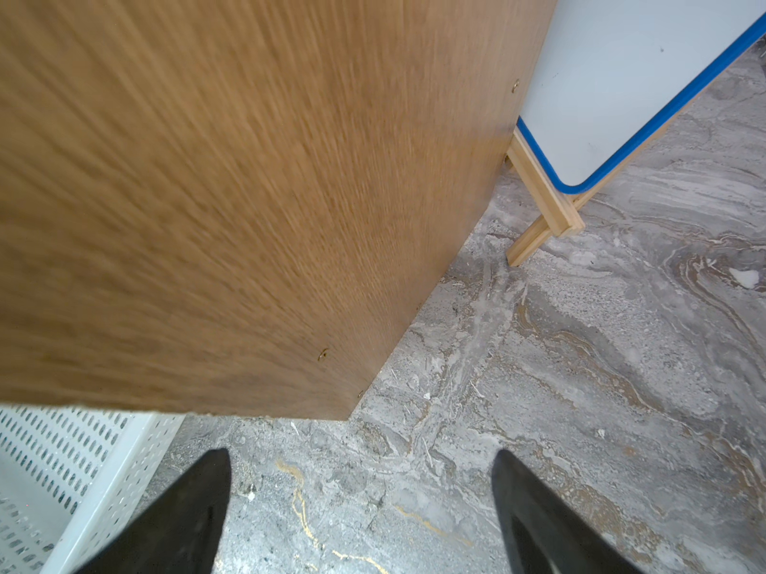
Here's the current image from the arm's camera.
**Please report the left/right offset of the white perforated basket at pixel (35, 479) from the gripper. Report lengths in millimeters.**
348 left

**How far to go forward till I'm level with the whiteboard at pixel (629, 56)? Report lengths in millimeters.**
184

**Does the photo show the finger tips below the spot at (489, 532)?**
no

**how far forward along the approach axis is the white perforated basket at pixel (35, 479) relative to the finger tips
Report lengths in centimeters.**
15.2

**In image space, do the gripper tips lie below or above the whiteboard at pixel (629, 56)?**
below

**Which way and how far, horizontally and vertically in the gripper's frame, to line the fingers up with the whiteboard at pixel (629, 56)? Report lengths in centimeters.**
17.0 right, 11.8 up

